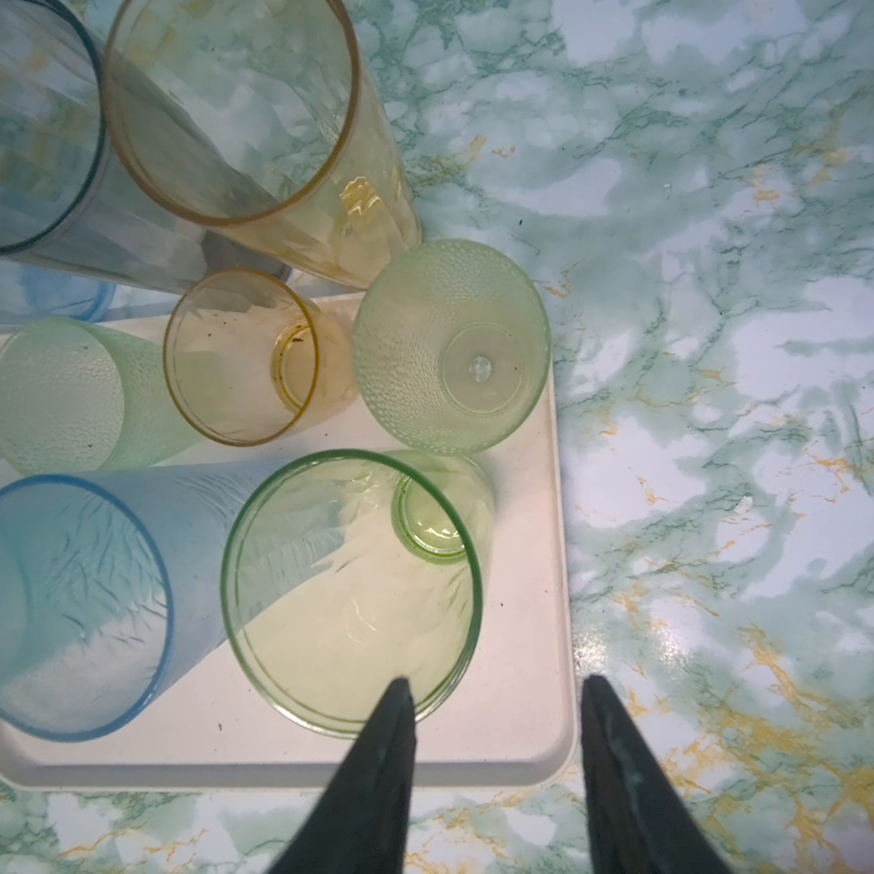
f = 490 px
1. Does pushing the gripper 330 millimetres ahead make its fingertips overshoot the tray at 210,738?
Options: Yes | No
Yes
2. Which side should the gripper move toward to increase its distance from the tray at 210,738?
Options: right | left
right
